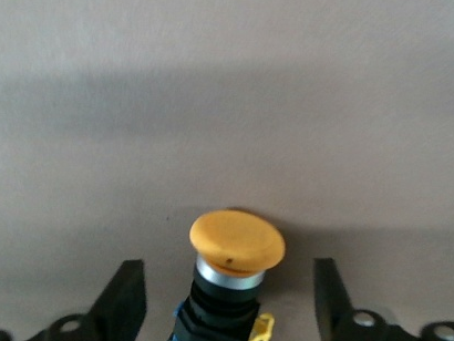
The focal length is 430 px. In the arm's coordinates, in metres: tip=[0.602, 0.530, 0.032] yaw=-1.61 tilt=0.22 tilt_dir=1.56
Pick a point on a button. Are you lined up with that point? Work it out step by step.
Button: pixel (236, 239)
Spot straight below the gripper: (229, 276)
Gap right in the image: about 0.001 m
Gap up in the image: about 0.013 m
Image right, in the arm's axes = (cos(yaw), sin(yaw)) = (cos(-1.61), sin(-1.61)) = (-0.039, -0.999)
Image up, in the arm's axes = (-sin(yaw), cos(yaw)) = (0.999, -0.039)
Move = gap right * image right + gap up * image up = 0.001 * (-0.039, -0.999) + 0.013 * (0.999, -0.039) = (0.013, -0.002) m
Target = tip + move = (0.602, 0.530) + (0.013, -0.002) = (0.615, 0.528) m
Length of the move = sqrt(0.013^2 + (-0.002)^2) = 0.013 m
Lined up (within 0.02 m)? 0.013 < 0.02, so yes
